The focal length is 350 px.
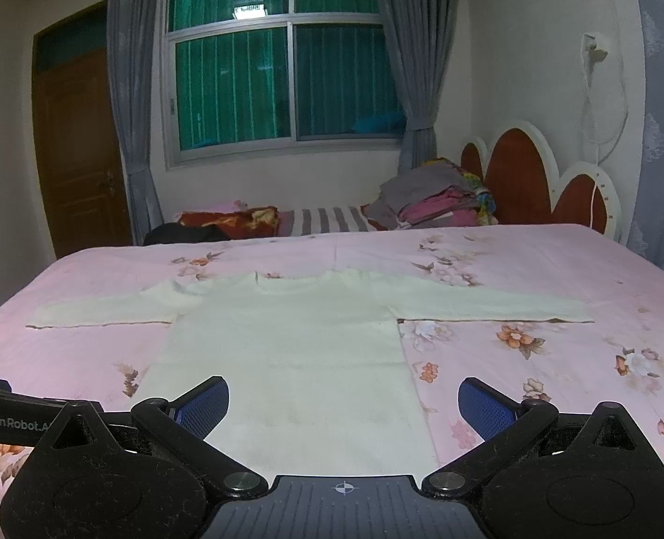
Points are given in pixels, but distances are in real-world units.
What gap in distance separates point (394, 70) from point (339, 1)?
66.9 cm

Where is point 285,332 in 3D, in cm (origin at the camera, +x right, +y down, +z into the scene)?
(-7.2, 9.7, 53.1)

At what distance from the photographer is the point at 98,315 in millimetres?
589

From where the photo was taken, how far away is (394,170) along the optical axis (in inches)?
90.97

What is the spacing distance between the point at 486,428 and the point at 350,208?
224.7 cm

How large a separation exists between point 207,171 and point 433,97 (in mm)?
1595

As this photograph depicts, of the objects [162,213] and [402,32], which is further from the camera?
[162,213]

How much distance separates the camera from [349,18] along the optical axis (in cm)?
194.0

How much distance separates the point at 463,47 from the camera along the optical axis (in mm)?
1964

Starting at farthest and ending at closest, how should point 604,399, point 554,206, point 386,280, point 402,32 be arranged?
point 402,32 → point 554,206 → point 386,280 → point 604,399

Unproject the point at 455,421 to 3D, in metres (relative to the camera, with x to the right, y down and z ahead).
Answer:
(0.141, 0.171, 0.352)

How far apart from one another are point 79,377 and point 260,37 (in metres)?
2.323

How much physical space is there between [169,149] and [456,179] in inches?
72.92

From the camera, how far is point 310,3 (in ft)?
6.192

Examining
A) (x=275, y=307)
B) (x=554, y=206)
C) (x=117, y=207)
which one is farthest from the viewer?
(x=117, y=207)

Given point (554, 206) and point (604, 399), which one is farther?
point (554, 206)

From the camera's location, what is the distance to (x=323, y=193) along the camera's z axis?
2.335m

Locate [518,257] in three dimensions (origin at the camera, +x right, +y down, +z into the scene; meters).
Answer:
(0.461, -0.037, 0.780)

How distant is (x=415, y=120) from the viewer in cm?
212.0

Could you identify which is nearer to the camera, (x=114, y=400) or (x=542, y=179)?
(x=114, y=400)

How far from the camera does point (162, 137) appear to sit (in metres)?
2.081

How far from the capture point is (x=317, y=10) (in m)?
1.910

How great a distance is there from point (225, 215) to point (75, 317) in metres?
1.399
